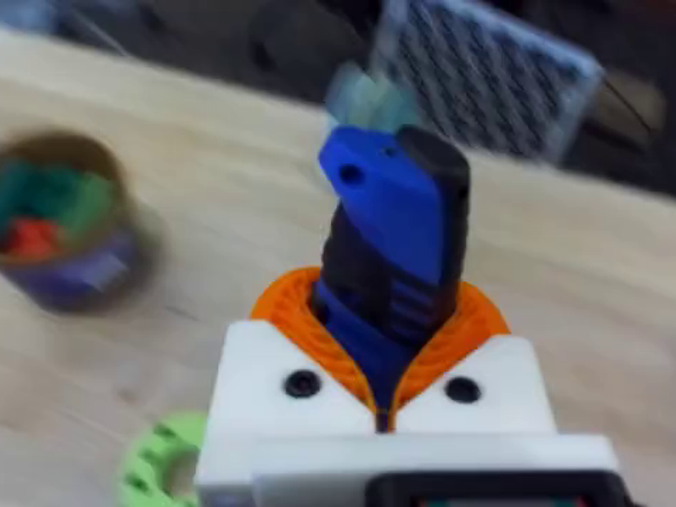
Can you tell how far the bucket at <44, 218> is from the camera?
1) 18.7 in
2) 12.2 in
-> 1) 18.7 in
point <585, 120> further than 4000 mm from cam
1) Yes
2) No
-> 2) No
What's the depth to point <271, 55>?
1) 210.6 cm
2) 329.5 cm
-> 1) 210.6 cm
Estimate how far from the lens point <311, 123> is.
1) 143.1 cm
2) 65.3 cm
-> 2) 65.3 cm
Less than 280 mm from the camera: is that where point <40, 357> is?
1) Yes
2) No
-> 2) No
